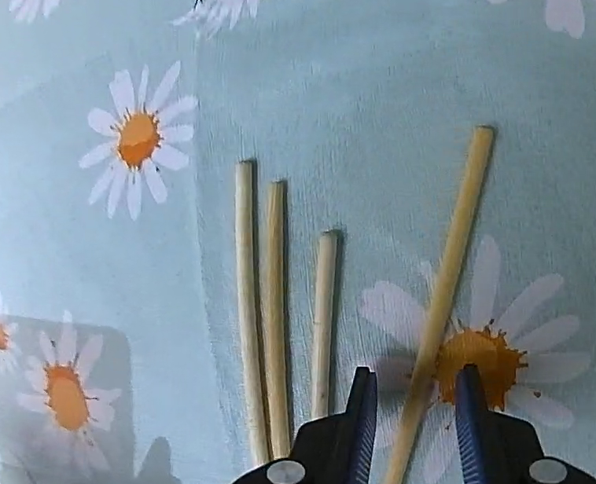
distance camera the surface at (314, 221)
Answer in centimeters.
13.6 centimeters from the camera.
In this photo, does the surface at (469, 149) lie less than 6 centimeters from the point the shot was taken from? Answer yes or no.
no
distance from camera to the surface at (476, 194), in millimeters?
That's 120 millimeters.
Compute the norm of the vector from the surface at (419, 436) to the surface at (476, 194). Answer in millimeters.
Just about 69 millimeters.
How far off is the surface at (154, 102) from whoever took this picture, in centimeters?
Close to 16.0 centimeters.
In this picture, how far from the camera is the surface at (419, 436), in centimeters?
12.3 centimeters or so.
